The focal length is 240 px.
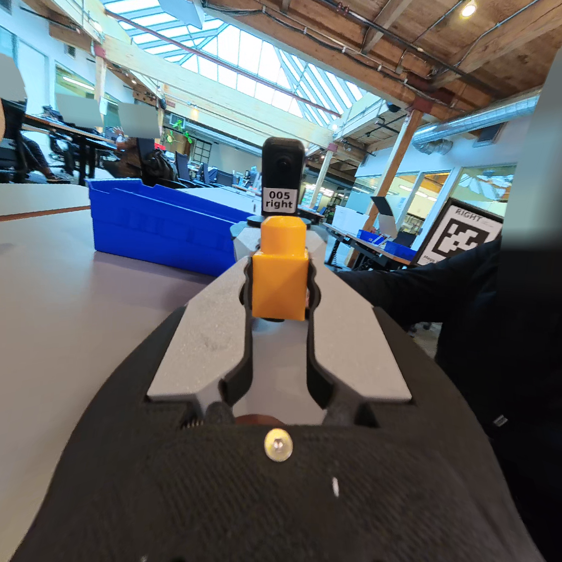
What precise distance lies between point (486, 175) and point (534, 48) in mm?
1699

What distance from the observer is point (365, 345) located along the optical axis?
0.08m

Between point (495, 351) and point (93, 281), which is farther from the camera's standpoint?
point (495, 351)

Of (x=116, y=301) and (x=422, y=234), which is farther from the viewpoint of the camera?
(x=422, y=234)

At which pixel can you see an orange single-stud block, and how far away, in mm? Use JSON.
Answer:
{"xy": [279, 273], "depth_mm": 131}

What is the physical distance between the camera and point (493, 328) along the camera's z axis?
340mm

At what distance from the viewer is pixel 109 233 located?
35.3 centimetres

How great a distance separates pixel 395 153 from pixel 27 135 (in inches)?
219.91

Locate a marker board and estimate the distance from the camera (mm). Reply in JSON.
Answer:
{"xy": [459, 234], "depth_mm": 949}

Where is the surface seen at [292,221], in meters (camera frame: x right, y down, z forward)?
(0.007, -0.034, 0.133)

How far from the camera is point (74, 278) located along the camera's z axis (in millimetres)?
282

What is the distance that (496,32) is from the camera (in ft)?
8.88

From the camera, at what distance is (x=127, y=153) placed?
284.5cm

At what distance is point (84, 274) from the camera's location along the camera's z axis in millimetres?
295

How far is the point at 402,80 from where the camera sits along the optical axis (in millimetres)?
3514

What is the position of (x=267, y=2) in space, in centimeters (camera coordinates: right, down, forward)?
(-17.9, -373.7, 316.4)

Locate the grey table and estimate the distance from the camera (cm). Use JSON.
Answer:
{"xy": [61, 304], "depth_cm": 23.5}

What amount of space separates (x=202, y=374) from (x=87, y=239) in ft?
1.48

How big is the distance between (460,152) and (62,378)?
5646mm
